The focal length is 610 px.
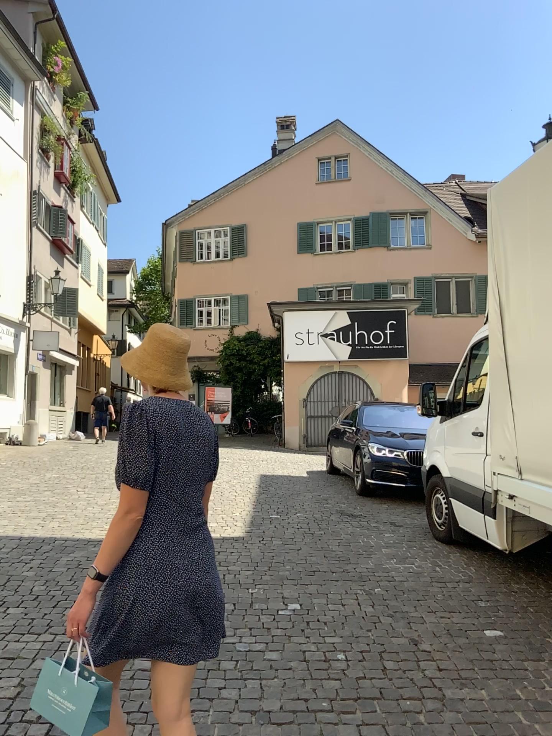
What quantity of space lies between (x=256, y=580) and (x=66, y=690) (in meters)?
3.06

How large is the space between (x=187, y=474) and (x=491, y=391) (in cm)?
328

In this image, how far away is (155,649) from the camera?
1.94m

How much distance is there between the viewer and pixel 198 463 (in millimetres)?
2041

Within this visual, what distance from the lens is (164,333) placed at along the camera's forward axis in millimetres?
2037

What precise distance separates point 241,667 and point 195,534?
1.76 m

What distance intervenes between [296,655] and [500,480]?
6.60 feet

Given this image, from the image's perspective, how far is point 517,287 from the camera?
439 cm

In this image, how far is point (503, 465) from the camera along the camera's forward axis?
451cm

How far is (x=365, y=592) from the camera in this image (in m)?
4.55

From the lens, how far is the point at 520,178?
4.35 m

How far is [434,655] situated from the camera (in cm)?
358

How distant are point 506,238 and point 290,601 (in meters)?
3.02

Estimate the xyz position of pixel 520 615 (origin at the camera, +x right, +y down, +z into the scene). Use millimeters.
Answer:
(1666, 1708, 4207)

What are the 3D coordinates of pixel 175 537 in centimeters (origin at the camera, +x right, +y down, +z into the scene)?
(-32, 54, 193)

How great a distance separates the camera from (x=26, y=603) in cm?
397

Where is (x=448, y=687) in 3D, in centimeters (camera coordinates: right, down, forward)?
(90, 169, 322)
